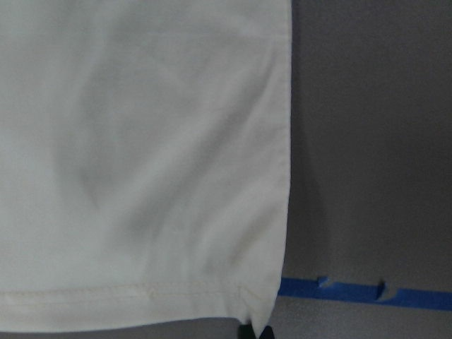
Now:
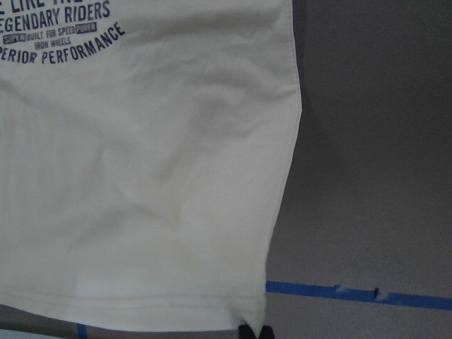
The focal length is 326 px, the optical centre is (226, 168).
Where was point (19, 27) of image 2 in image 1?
out of view
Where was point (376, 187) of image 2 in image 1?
[399, 120]
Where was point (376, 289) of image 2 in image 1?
[381, 283]
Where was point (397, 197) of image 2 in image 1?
[429, 137]
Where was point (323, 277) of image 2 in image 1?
[303, 264]
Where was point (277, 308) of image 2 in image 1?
[227, 315]
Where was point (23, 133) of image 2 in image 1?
out of view
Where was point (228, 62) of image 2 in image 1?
out of view
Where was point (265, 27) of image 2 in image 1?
out of view
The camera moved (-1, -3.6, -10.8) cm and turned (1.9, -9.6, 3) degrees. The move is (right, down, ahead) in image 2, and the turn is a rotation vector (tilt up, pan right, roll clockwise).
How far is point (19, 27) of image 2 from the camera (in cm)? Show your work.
In image 1: out of view, so can't triangulate
Estimated depth ~ 27.2 cm
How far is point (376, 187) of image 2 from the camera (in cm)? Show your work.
In image 1: (399, 120)
Lens distortion: small
Corrected for the turn = (399, 120) rotated by (-1.9, 9.6, -3) degrees = (473, 115)
Parallax in x = 473 - 376 = 97 px
Pixels from centre = 473 - 226 = 247 px
Depth = (focal length * move right - pixels from centre * move ahead) / parallax = (326 * (-1) - 247 * (-10.8)) / 97 = (-326 - (-2667.6)) / 97 = 2341.6 / 97 = 24.1 cm
